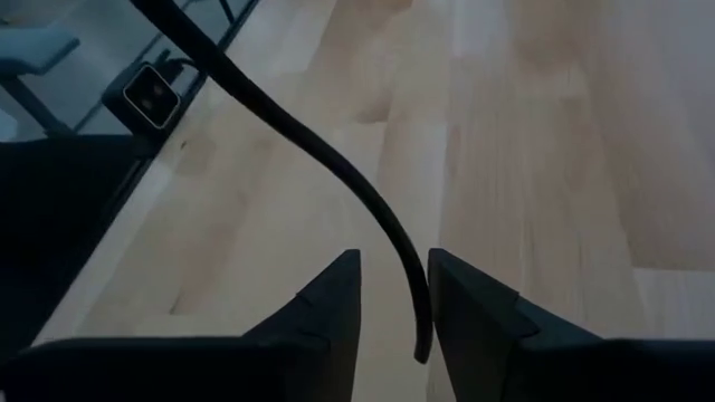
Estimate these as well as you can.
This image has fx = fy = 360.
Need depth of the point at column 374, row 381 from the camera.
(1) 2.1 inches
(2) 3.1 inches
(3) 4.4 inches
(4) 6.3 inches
4
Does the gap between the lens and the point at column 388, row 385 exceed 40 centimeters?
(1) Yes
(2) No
2
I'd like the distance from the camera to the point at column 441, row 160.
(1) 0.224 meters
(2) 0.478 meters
1
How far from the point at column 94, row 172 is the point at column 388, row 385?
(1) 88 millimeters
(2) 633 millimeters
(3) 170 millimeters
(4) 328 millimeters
2
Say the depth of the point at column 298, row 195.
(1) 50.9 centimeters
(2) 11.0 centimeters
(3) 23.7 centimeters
3
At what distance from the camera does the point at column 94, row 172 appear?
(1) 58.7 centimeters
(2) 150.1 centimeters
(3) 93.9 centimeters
1
